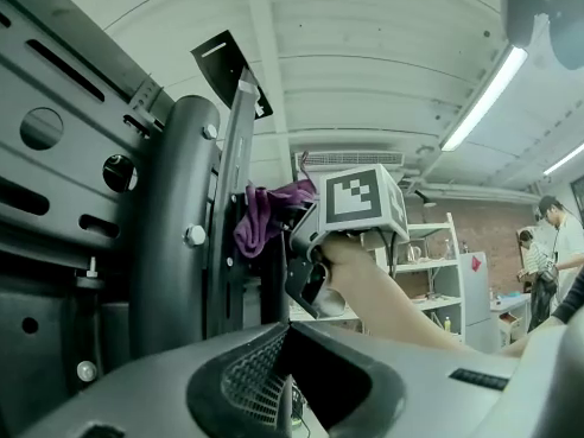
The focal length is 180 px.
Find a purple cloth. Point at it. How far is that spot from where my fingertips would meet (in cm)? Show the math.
Where the fingertips would meet: pixel (298, 319), depth ≈ 11.0 cm
Purple cloth: pixel (256, 227), depth ≈ 24.7 cm
Forward = object depth − fingertip depth = 24.7 − 11.0 = 13.7 cm
Right of the fingertips ≈ -4.8 cm
Down from the fingertips ≈ -6.7 cm
Distance = √(forward² + right² + down²) = √(13.7² + (-4.8)² + (-6.7)²) = 16.0 cm
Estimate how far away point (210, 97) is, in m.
1.323
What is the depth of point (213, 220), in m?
0.206
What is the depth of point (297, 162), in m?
1.957
